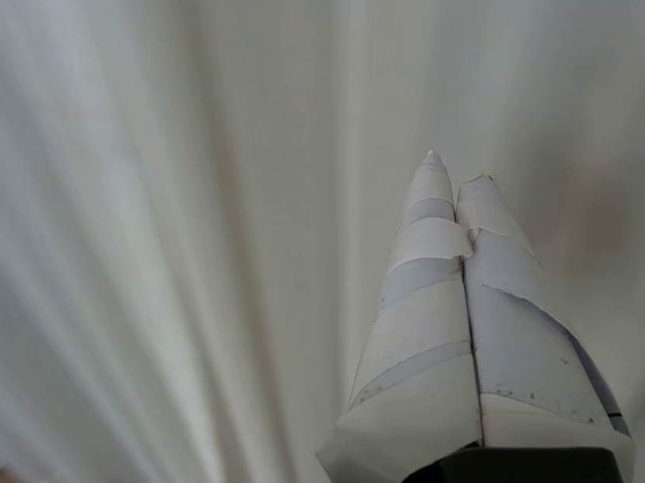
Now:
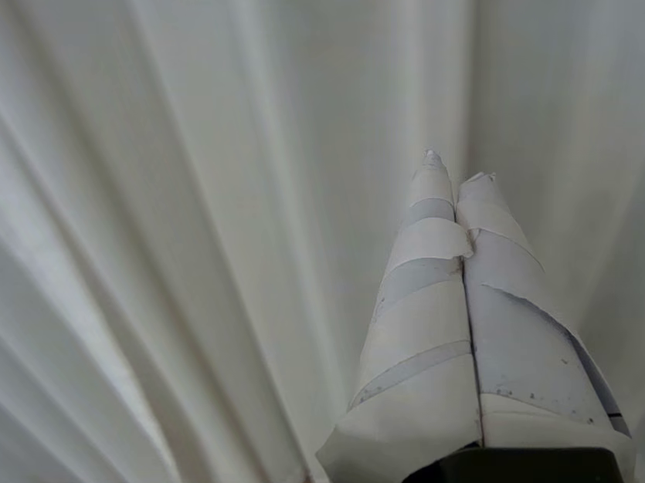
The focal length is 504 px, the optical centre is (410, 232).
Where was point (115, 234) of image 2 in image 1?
[249, 363]
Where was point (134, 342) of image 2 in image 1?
[234, 445]
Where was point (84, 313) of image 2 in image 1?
[200, 426]
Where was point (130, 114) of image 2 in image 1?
[298, 267]
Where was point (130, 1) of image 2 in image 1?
[337, 182]
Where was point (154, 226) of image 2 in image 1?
[284, 353]
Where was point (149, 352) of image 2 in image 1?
[242, 451]
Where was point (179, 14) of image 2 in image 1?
[382, 200]
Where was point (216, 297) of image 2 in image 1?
[316, 405]
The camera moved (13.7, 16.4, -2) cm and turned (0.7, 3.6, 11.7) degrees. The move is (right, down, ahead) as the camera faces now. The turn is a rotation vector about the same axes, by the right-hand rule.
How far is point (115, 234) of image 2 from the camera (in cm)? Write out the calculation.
Same point in image 1: (249, 363)
Lens distortion: small
Without the rotation = (249, 363) rotated by (-0.7, -3.6, -11.7) degrees = (245, 406)
Parallax in y = 406 - 234 = 172 px
Pixels from centre = 406 - 232 = 174 px
Depth = (focal length * move down - pixels from centre * move ahead) / parallax = (504 * 16.4 - 174 * (-2)) / 172 = (8265.6 - (-348)) / 172 = 8613.6 / 172 = 50.1 cm
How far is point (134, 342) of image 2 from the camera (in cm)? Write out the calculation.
Same point in image 1: (234, 445)
Lens distortion: small
Without the rotation = (234, 445) rotated by (-0.7, -3.6, -11.7) degrees = (246, 492)
Parallax in y = 492 - 342 = 150 px
Pixels from centre = 492 - 232 = 260 px
Depth = (focal length * move down - pixels from centre * move ahead) / parallax = (504 * 16.4 - 260 * (-2)) / 150 = (8265.6 - (-520)) / 150 = 8785.6 / 150 = 58.6 cm
